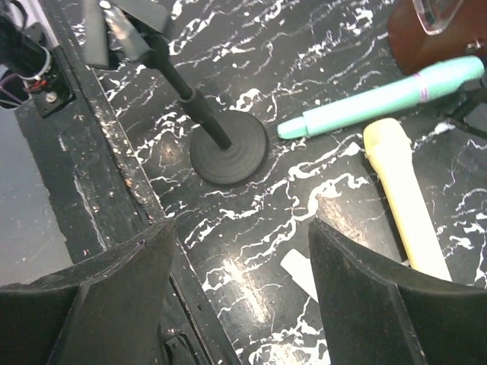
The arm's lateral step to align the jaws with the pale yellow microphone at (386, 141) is 15.5 centimeters right.
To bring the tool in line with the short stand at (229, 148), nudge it left.
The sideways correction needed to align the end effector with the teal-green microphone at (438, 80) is 22.0 centimeters right.
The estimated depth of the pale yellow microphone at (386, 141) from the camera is 32.1 centimeters.
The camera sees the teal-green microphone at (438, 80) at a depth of 33.1 centimeters.
